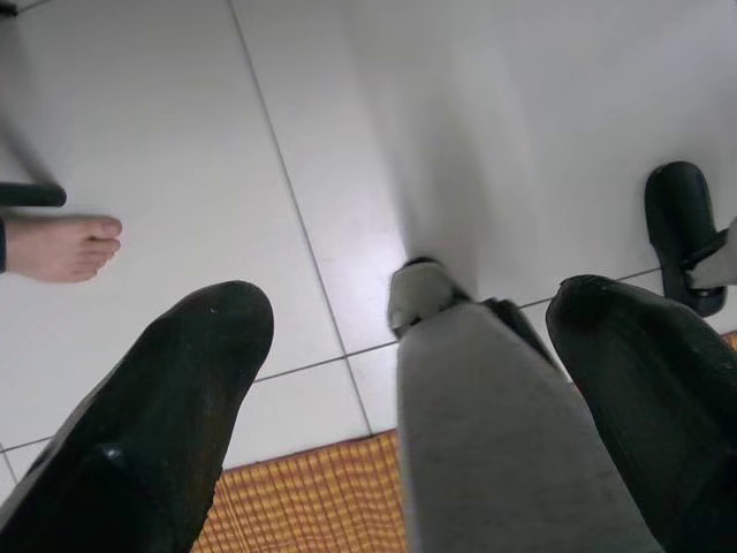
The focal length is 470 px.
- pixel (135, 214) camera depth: 602 mm
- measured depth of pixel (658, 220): 561 mm
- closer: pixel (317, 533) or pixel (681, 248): pixel (681, 248)
